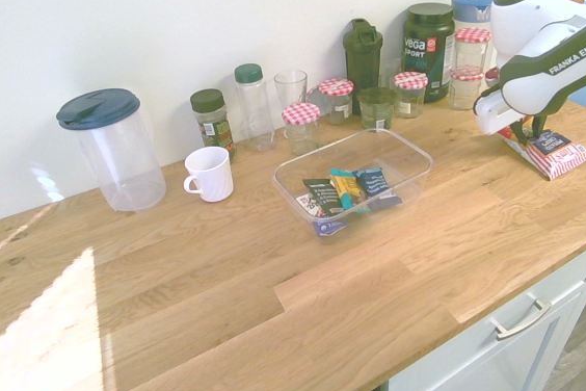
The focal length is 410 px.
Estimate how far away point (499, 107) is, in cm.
73.5
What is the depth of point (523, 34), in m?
0.617
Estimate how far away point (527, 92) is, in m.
0.556
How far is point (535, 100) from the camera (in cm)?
55.6
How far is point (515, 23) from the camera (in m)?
0.606
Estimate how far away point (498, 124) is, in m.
0.763
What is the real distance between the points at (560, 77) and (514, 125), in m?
0.289
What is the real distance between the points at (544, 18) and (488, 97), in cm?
17.0
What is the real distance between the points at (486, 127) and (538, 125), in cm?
13.5
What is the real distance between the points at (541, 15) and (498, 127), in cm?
23.1
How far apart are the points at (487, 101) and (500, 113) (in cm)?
3.8
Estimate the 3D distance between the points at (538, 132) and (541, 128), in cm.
1.5
